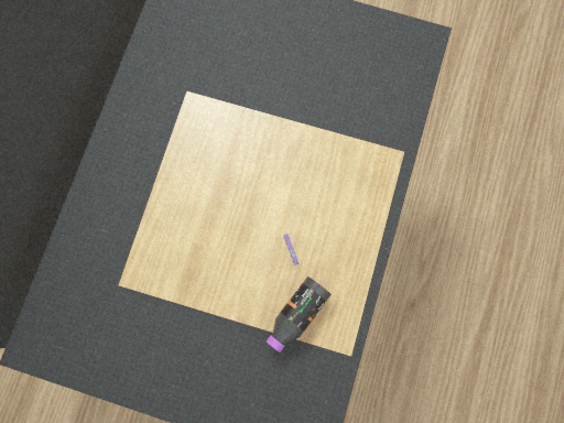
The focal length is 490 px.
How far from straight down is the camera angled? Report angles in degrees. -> Roughly 11°
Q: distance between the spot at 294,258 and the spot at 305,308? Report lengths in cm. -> Roughly 9.7 centimetres
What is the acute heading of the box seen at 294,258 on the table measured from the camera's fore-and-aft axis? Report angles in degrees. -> Roughly 20°
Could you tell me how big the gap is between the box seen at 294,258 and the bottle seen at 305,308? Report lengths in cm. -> Roughly 2.9 centimetres
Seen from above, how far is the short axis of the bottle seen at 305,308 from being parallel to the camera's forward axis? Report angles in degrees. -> Roughly 52°
